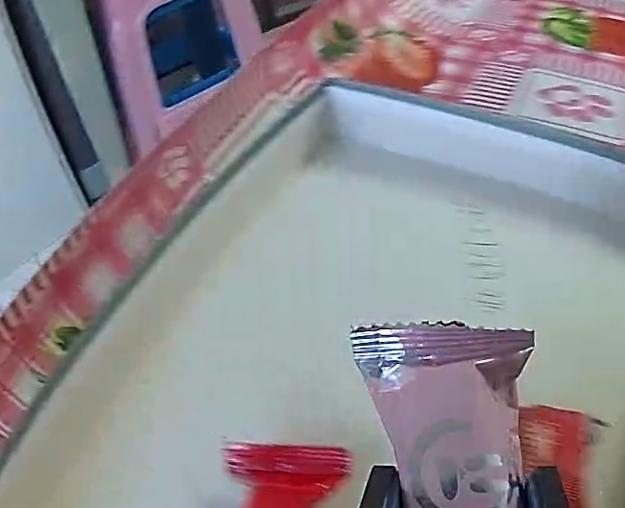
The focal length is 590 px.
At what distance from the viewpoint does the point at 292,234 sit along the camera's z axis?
26.5cm

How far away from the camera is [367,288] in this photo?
237 millimetres

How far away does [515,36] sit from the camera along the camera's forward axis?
39.0 centimetres

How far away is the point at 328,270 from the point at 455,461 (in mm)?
146

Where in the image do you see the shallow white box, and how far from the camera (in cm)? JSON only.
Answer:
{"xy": [525, 143], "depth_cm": 25.5}

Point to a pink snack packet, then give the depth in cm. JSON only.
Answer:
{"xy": [463, 479], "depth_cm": 10.4}

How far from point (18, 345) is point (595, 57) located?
14.95 inches

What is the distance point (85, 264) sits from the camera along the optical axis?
0.223 metres

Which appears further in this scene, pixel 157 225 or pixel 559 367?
pixel 157 225

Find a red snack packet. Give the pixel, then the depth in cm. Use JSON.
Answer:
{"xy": [283, 507], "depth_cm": 16.0}

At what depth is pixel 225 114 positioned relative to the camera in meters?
0.280

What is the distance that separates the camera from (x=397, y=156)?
294mm

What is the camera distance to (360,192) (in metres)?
0.278

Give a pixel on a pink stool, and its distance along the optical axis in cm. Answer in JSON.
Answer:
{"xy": [180, 18], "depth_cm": 120.2}

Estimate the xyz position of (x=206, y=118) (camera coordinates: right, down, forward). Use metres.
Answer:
(-0.051, -0.063, 0.270)

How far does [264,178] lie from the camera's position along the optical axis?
27.6 centimetres

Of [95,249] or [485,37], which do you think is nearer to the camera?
[95,249]

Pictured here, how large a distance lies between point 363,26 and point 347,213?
0.543 feet

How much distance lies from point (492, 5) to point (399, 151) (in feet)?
0.740

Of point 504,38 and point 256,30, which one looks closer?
point 504,38

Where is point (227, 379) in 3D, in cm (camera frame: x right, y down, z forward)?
(-3.3, 4.6, 21.8)
